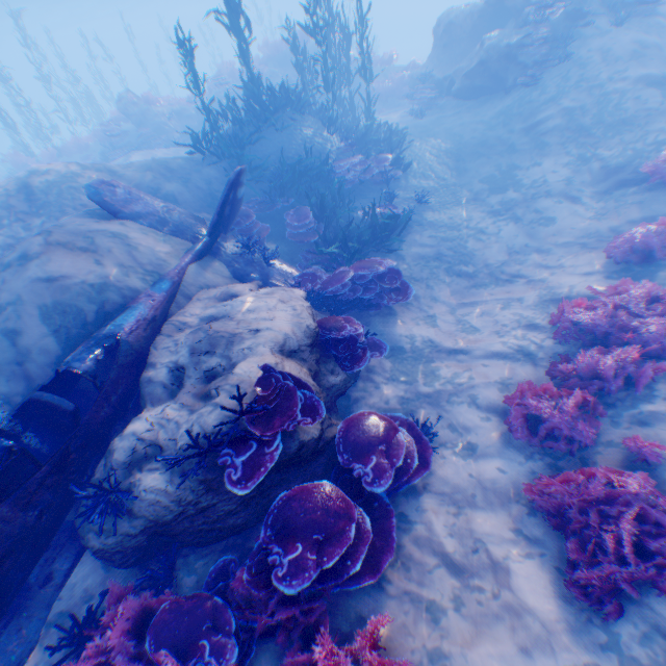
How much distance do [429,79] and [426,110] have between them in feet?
4.44

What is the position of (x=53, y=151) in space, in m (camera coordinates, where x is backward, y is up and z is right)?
(-20.09, 10.96, -16.86)

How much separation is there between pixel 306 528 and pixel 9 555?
3.27m

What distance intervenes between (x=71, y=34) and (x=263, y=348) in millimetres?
90166

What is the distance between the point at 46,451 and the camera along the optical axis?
176 inches

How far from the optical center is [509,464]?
17.1 feet

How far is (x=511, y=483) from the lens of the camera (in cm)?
500

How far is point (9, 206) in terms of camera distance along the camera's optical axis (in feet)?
26.9

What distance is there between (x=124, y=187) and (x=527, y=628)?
33.1ft

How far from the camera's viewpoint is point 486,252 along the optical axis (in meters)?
9.48

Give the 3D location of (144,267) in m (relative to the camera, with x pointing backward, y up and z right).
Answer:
(-6.10, 1.19, -3.46)

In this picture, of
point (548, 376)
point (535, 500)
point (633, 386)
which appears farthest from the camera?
point (548, 376)

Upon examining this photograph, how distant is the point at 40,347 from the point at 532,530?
7665mm

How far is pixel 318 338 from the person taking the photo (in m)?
5.45

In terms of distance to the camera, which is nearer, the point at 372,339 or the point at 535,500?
the point at 535,500

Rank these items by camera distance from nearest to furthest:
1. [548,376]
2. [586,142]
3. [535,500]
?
[535,500] < [548,376] < [586,142]

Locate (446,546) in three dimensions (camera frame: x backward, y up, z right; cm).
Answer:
(-443, -284, 151)

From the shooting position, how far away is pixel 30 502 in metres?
3.86

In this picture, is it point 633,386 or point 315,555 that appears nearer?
point 315,555

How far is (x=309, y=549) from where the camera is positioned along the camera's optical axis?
11.7ft

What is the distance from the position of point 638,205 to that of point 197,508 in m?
12.0

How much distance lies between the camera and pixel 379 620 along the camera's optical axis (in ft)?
11.4

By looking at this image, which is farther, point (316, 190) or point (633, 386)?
point (316, 190)
